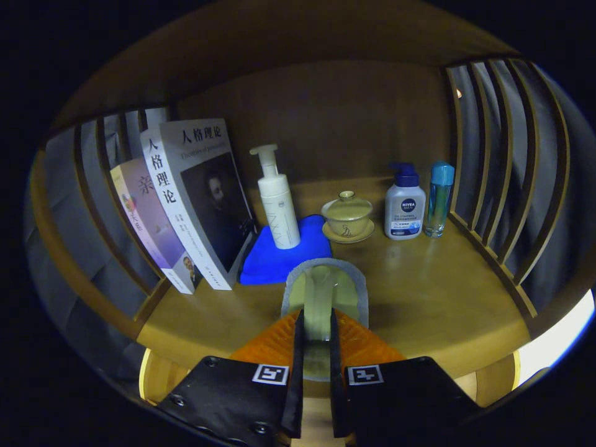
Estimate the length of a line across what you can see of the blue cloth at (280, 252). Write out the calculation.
True size ≈ 13.3 cm
Endpoints: (244, 261), (328, 241)
Size in the image = sqrt((328 - 244)^2 + (261 - 241)^2) = 86 px
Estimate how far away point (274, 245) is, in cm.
32.3
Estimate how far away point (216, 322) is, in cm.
21.5
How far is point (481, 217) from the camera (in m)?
0.26
